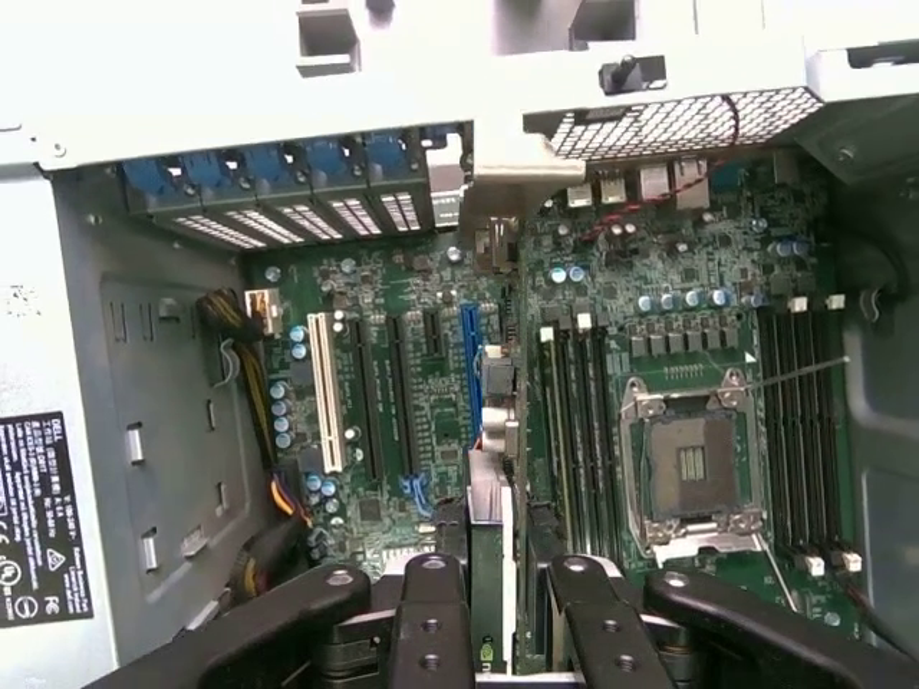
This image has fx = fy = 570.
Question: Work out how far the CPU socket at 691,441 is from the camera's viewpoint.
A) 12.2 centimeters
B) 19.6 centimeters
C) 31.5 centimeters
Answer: C

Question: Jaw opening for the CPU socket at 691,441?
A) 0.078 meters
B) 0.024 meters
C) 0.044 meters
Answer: A

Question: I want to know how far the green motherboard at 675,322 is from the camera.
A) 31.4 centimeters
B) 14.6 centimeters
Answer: A

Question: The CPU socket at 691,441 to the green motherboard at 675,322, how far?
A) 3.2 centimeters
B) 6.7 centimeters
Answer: B

